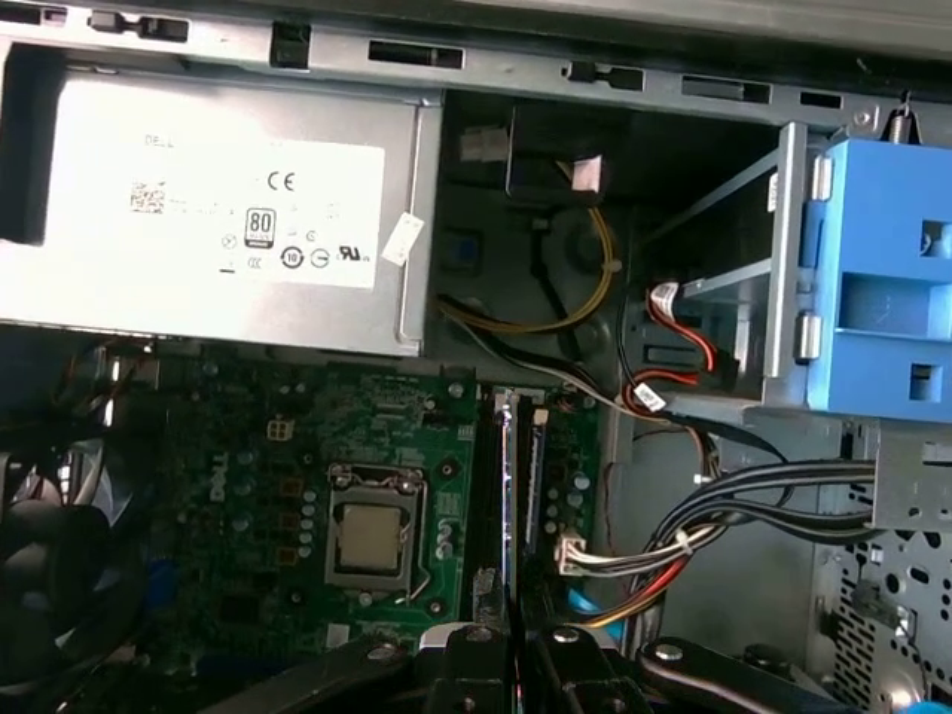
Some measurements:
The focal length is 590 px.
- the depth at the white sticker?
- 0.177m
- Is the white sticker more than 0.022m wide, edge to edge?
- yes
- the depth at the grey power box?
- 0.176m
